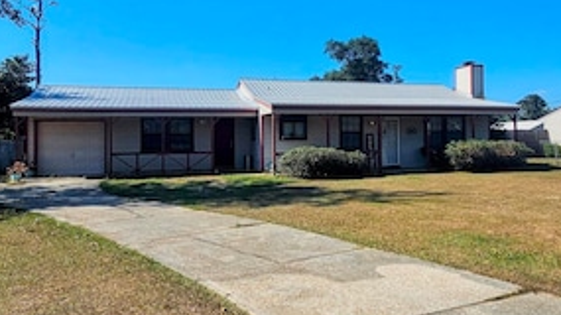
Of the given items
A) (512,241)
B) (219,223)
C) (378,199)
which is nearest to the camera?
(512,241)

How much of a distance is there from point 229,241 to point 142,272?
5.63ft

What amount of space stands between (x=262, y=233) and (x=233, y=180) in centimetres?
923

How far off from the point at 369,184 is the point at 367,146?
543 cm

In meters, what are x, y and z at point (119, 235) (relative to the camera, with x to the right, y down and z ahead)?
(-2.21, 1.06, 7.78)

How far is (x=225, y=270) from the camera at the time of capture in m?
5.56

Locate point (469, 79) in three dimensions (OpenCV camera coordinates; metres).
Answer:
(8.82, -3.62, 24.29)

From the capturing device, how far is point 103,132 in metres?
19.9

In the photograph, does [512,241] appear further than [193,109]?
No

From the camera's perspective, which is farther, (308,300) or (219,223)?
(219,223)

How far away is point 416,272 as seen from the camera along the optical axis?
17.2 ft

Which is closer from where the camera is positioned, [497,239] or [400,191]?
[497,239]

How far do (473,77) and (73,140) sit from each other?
1704 cm

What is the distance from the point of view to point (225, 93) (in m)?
23.0

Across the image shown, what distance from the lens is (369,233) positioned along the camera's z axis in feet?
24.5

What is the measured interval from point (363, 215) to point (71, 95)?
49.9 ft

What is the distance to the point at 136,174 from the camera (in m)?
19.6

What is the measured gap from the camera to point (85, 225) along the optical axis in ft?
28.7

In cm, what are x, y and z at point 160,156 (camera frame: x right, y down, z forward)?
(-432, -8, 2022)

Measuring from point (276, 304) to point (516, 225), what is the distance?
4.97 meters

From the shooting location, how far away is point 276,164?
18.7m

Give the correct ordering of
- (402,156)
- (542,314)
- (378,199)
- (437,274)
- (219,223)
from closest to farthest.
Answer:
(542,314), (437,274), (219,223), (378,199), (402,156)

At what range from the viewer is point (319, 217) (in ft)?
29.7
